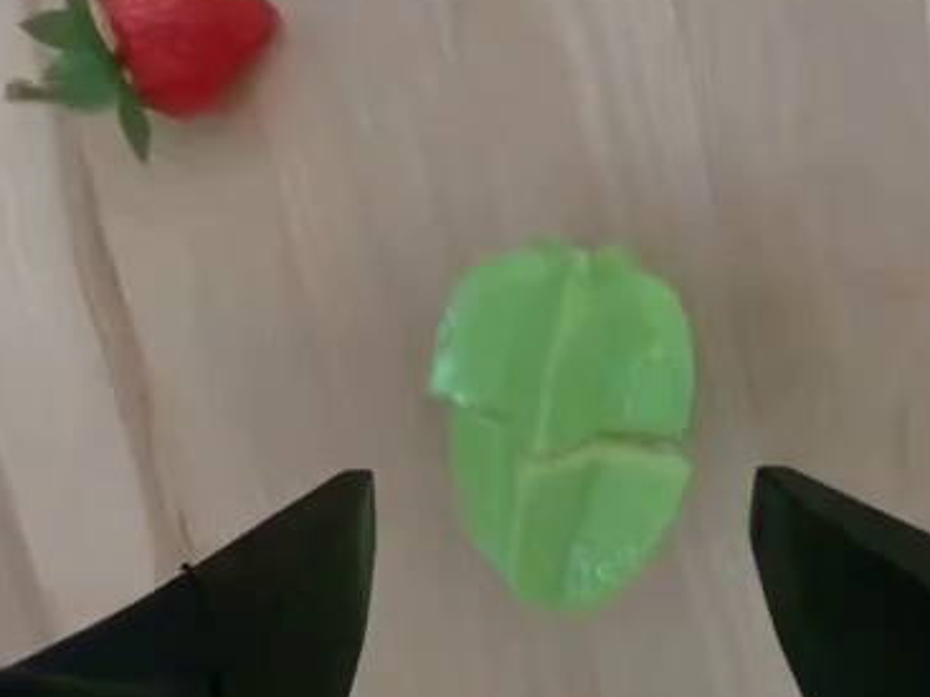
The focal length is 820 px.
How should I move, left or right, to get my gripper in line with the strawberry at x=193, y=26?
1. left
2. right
1

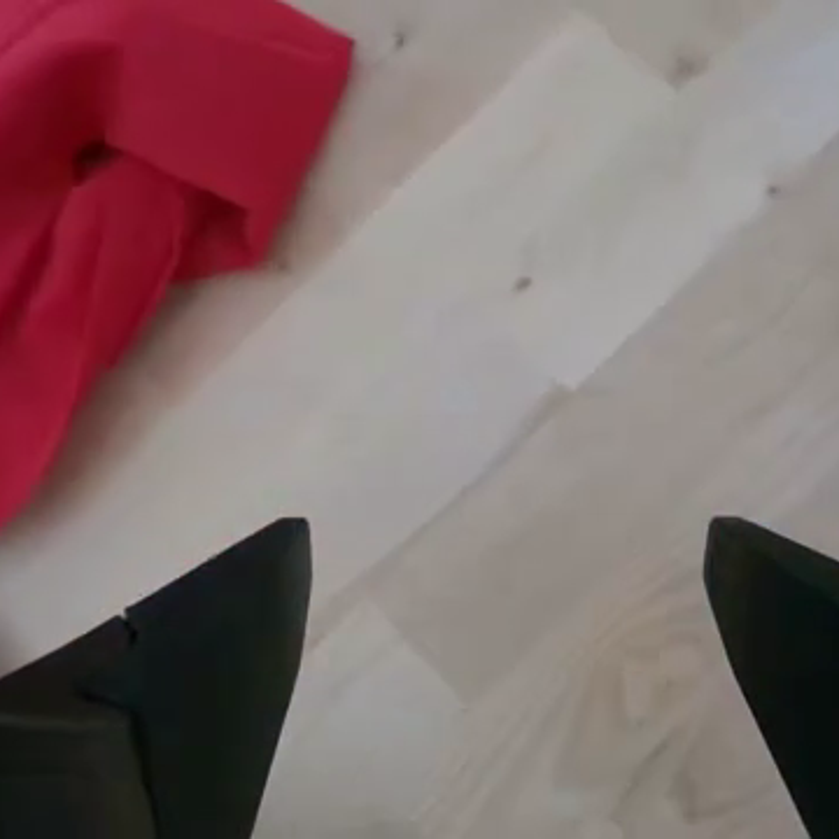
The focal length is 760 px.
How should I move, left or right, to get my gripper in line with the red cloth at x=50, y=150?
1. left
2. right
1

